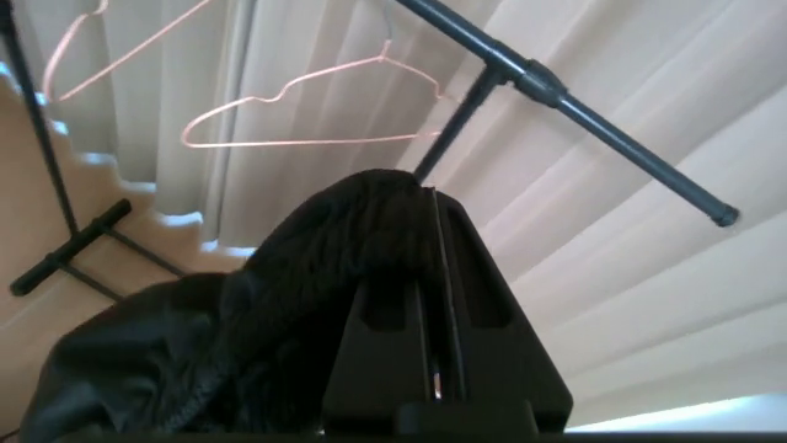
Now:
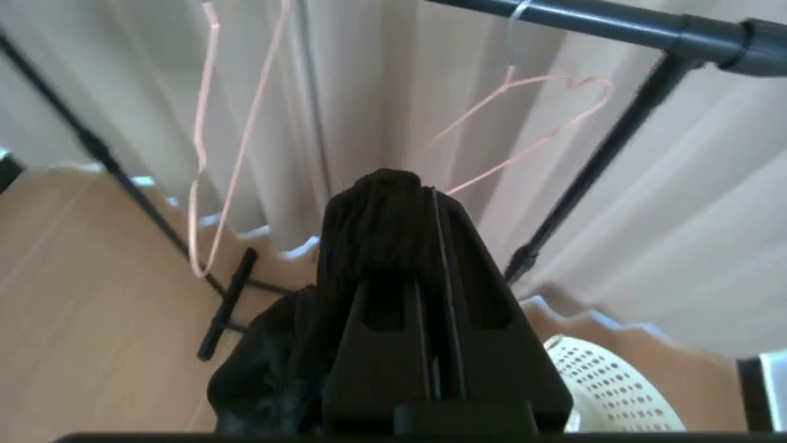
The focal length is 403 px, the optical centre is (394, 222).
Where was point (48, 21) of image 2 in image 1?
out of view
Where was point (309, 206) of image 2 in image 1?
[205, 175]
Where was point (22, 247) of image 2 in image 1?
out of view
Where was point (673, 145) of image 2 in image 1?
[517, 204]
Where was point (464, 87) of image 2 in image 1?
[376, 102]
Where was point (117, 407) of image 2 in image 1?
out of view
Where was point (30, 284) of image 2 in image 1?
out of view
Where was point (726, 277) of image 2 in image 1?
hidden
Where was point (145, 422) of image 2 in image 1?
out of view
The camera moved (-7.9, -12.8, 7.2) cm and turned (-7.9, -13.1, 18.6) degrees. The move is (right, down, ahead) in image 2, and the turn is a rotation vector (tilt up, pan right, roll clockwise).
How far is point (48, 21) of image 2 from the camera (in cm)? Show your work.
In image 1: out of view, so can't triangulate
Estimated depth: about 86.2 cm
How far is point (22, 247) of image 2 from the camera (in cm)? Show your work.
In image 1: out of view, so can't triangulate
Estimated depth: about 148.2 cm
